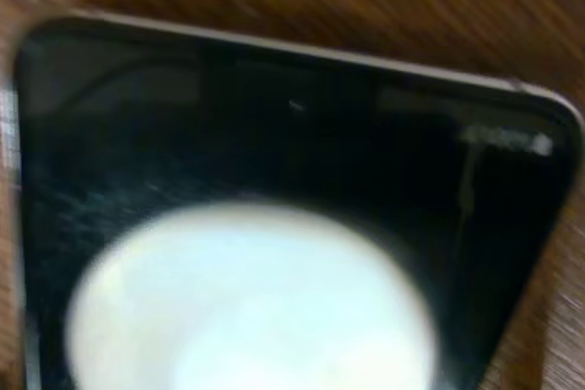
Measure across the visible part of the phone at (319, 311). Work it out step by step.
Physical size ≈ 8.0 cm
Endpoints: (19, 263), (497, 340)
Size in pixels = √((497 - 19)² + (340 - 263)²) = 484 px
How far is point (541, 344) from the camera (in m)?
0.094
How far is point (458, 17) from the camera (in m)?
0.070
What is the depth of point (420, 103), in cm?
7.2
